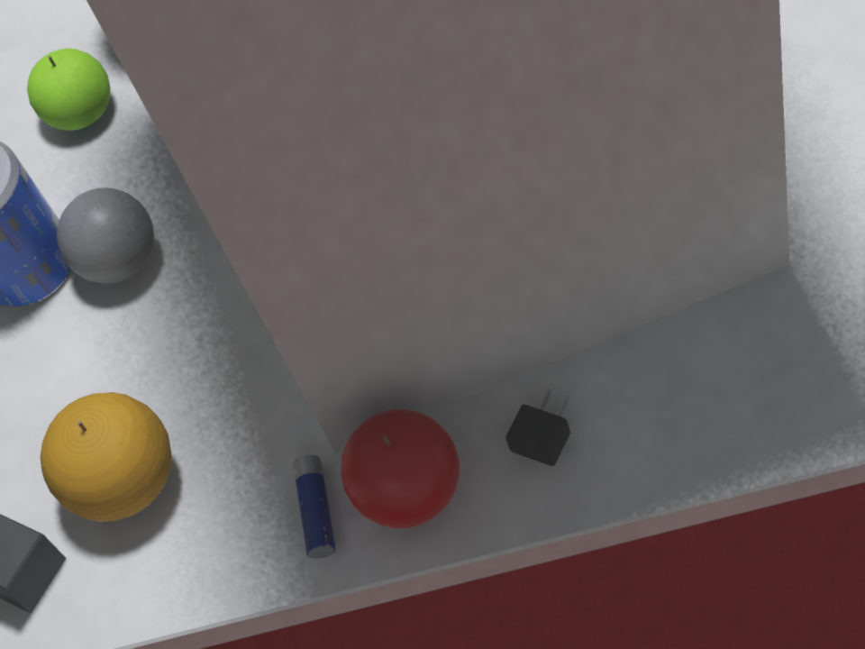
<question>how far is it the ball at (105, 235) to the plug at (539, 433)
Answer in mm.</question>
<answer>330 millimetres</answer>
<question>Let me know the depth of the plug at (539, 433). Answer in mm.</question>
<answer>1082 millimetres</answer>
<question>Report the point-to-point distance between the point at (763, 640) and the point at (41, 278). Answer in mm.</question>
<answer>995 millimetres</answer>
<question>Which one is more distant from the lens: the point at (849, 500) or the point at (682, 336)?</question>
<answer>the point at (849, 500)</answer>
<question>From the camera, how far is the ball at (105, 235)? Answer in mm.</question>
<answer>1180 millimetres</answer>
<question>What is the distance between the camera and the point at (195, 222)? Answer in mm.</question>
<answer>1245 millimetres</answer>
